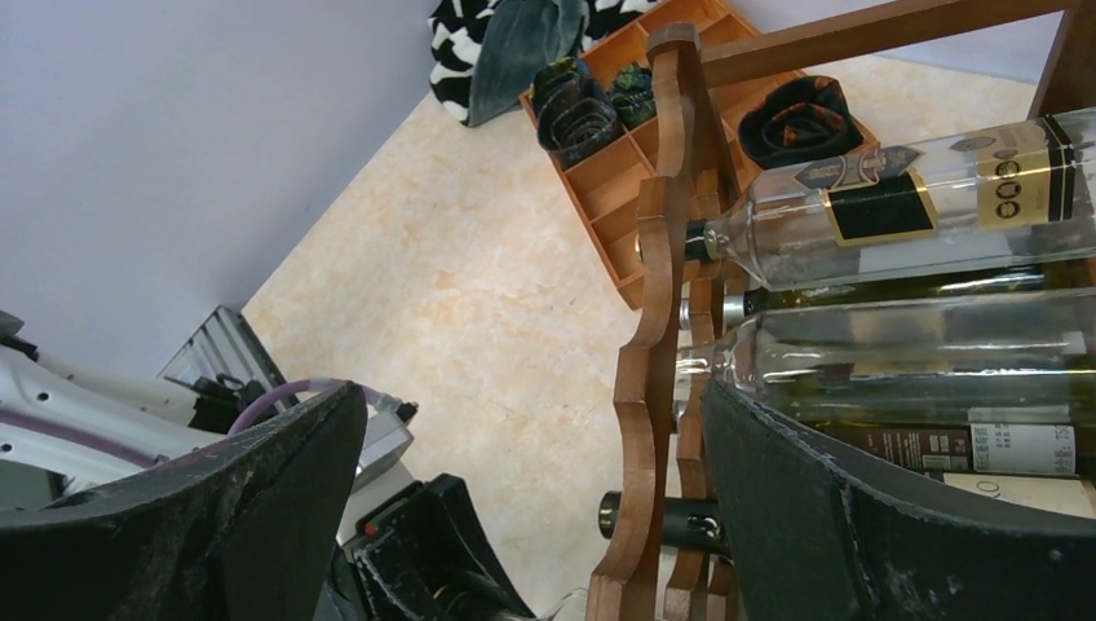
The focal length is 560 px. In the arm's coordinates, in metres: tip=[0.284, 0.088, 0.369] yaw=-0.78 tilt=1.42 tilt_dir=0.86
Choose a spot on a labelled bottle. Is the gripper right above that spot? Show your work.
Labelled bottle: pixel (972, 201)
Where the gripper would land: (650, 489)
Gap right in the image ≈ 0.173 m
Gap up in the image ≈ 0.137 m
Image right, in the arm's axes = (cos(yaw), sin(yaw)) = (cos(-0.78), sin(-0.78)) = (0.711, -0.703)
Image up, in the arm's axes = (-sin(yaw), cos(yaw)) = (0.703, 0.711)
Move = gap right × image right + gap up × image up = 0.173 × (0.711, -0.703) + 0.137 × (0.703, 0.711) = (0.219, -0.024) m
Target = tip + move = (0.284, 0.088) + (0.219, -0.024) = (0.503, 0.064) m
Length of the move = √(0.219² + (-0.024)²) = 0.220 m
Lined up (within 0.02 m)? 0.220 ≥ 0.02, so no
